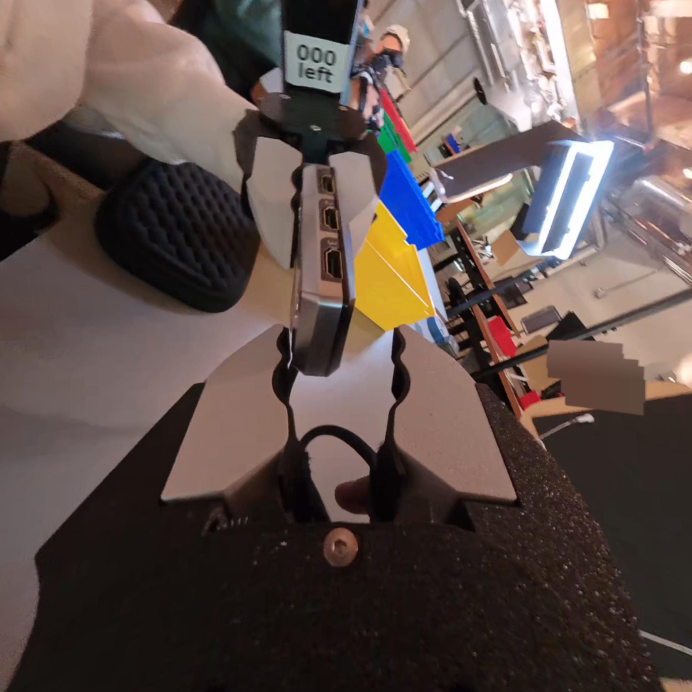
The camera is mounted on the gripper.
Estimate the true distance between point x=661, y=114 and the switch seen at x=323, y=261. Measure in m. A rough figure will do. Roughly 5.71 metres.
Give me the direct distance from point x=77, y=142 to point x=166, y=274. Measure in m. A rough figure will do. Roughly 0.17 metres.
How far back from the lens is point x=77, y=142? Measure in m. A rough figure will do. Roughly 0.27 metres.
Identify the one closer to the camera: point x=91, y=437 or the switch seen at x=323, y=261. The switch seen at x=323, y=261.
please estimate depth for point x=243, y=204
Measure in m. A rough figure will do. Roughly 0.17 metres.
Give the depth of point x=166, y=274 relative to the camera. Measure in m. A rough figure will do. Roughly 0.24 metres.
